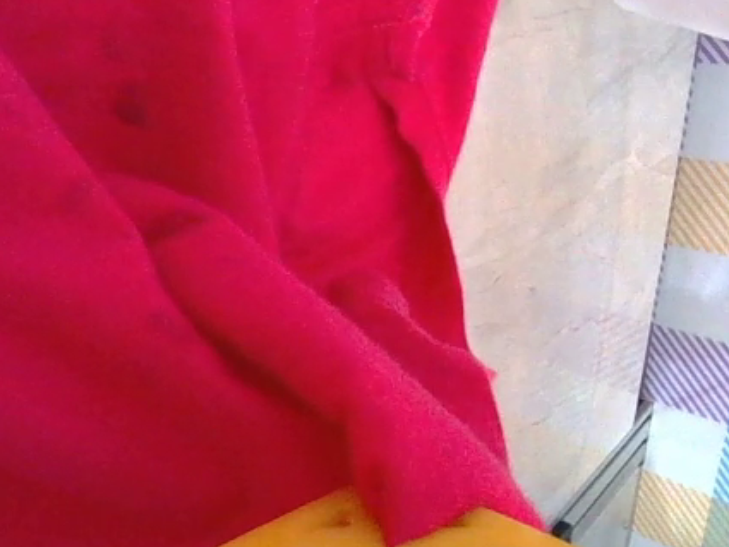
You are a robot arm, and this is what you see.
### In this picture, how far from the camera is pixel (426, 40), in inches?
9.7 in

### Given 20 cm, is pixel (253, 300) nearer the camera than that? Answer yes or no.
Yes

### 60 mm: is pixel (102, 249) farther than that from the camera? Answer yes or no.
Yes

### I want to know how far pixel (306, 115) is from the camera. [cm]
21.6 cm

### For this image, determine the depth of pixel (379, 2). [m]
0.223 m

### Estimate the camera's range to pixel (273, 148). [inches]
7.4 in

